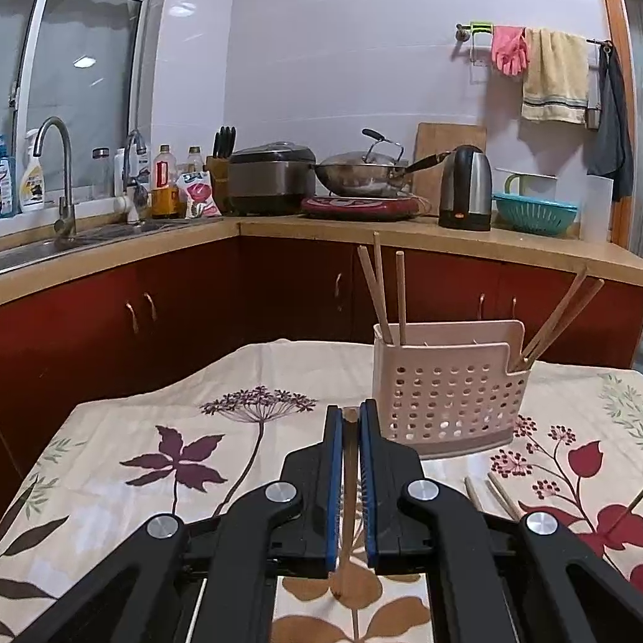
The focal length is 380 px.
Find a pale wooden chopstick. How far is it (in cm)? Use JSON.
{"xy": [383, 314], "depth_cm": 35.4}
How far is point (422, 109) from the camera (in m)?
1.248
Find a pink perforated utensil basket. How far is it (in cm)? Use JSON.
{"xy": [448, 393], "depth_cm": 39.3}
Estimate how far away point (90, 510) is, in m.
0.293
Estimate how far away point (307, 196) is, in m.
1.204
